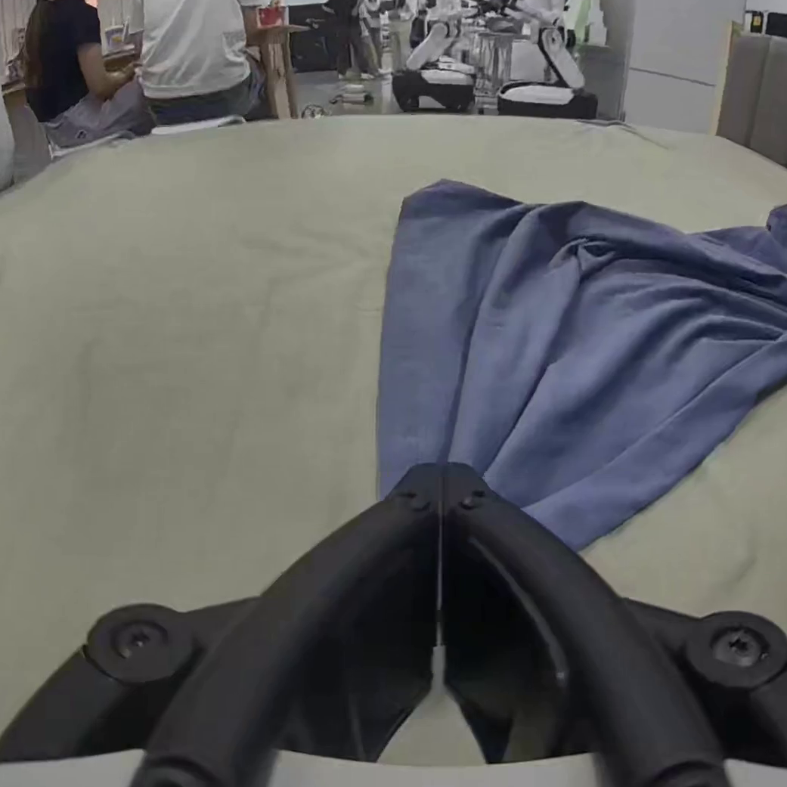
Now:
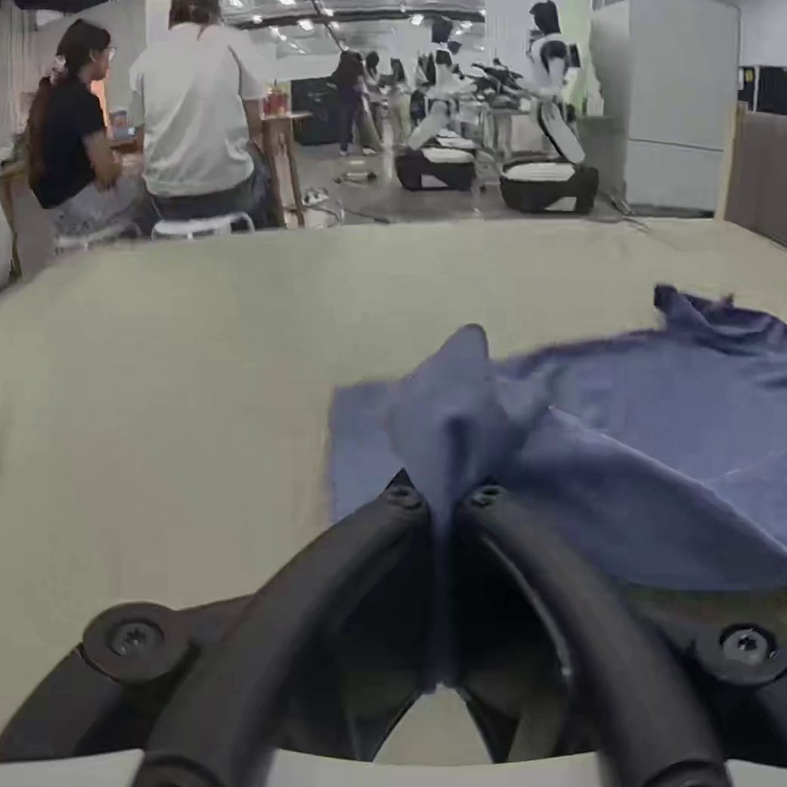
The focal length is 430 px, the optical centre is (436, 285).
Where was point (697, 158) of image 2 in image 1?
[694, 91]
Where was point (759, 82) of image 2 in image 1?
[766, 28]
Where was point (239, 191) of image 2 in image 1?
[235, 93]
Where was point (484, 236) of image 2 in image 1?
[479, 123]
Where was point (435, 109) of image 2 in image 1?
[435, 31]
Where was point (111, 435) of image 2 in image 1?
[98, 268]
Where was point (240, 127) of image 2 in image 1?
[238, 31]
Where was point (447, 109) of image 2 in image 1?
[446, 32]
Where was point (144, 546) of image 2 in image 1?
[116, 345]
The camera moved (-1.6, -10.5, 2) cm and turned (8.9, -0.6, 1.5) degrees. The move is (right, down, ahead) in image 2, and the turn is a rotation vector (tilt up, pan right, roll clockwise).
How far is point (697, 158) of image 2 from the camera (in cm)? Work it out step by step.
In image 1: (694, 91)
Lens distortion: too large to triangulate
Depth ≈ 289.9 cm
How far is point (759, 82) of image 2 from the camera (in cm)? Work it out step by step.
In image 1: (766, 28)
Lens distortion: too large to triangulate
Depth ≈ 324.6 cm
